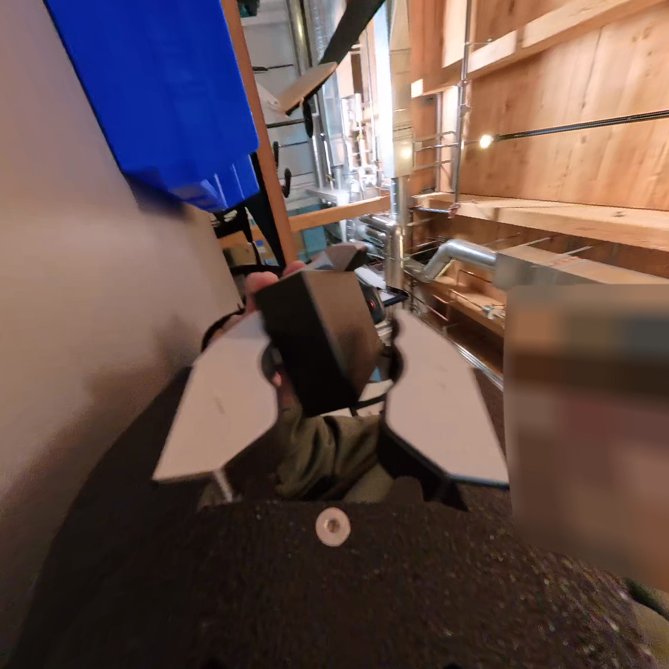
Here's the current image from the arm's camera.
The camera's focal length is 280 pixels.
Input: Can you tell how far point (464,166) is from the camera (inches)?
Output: 138.1 inches or so.
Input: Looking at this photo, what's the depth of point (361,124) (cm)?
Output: Around 490.2 centimetres.
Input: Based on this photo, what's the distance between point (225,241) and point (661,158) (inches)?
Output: Estimated: 111.2 inches.
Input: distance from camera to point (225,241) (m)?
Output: 1.199 metres or so.
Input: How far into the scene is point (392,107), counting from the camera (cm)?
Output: Approximately 310.8 centimetres.
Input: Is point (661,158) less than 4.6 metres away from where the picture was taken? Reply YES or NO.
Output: YES.
